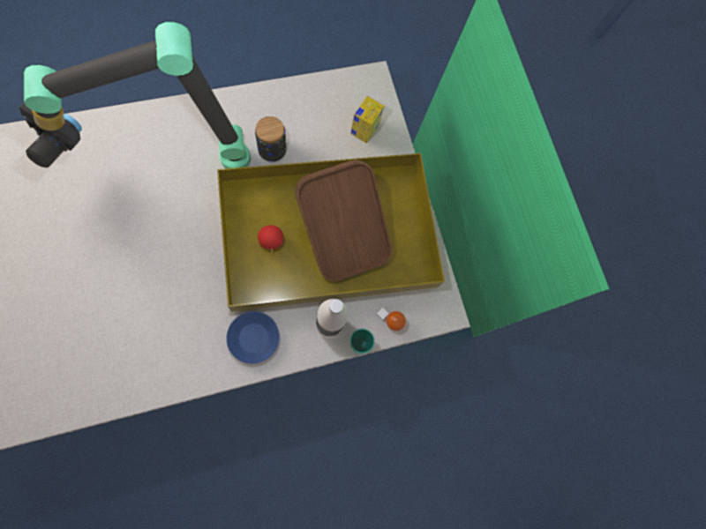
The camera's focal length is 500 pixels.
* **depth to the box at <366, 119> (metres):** 1.5
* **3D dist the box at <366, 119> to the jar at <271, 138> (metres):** 0.3
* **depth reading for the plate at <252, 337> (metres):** 1.4
